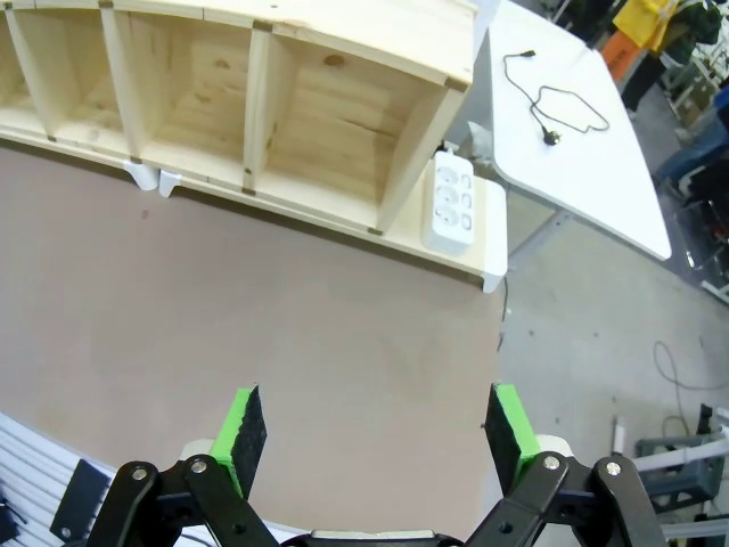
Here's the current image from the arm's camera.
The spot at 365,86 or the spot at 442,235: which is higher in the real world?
the spot at 365,86
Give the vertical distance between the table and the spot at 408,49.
around 34.0 cm
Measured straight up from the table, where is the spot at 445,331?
around 0.0 cm
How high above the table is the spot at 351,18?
around 33.9 cm
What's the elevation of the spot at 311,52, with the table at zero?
around 19.5 cm
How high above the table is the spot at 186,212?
around 0.0 cm
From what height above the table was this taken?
around 53.6 cm
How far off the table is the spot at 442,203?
around 8.8 cm
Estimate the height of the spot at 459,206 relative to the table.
around 8.8 cm
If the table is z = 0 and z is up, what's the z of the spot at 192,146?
around 7.0 cm
